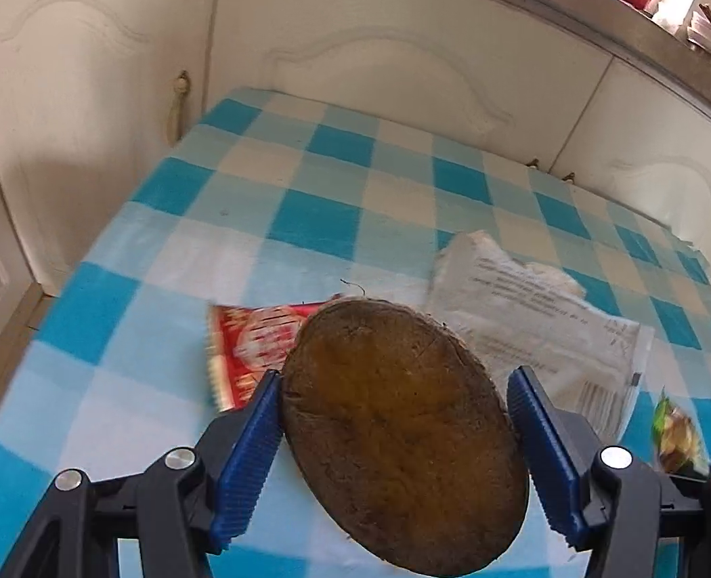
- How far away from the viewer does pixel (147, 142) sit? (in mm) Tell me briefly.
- About 445 millimeters.
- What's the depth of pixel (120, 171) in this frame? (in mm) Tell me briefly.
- Roughly 479 millimeters.
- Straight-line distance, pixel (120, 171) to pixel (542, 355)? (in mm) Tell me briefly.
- Close to 536 millimeters.
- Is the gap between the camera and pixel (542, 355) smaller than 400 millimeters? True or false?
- true
